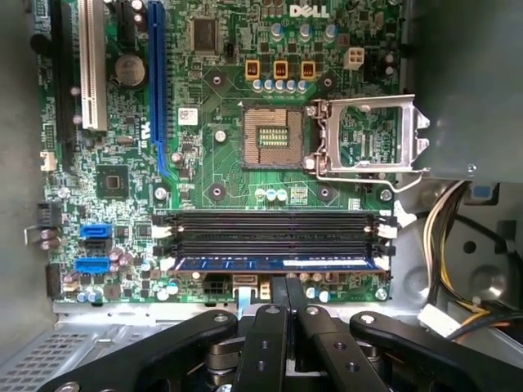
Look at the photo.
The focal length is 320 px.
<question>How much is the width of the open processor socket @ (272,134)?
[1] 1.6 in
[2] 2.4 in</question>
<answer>[1]</answer>
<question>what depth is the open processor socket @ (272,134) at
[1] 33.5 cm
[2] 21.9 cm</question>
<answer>[2]</answer>
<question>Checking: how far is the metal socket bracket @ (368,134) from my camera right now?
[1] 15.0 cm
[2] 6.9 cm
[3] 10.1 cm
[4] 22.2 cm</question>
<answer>[4]</answer>
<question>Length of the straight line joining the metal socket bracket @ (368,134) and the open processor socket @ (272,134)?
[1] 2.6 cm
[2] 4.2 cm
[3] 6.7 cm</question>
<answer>[3]</answer>
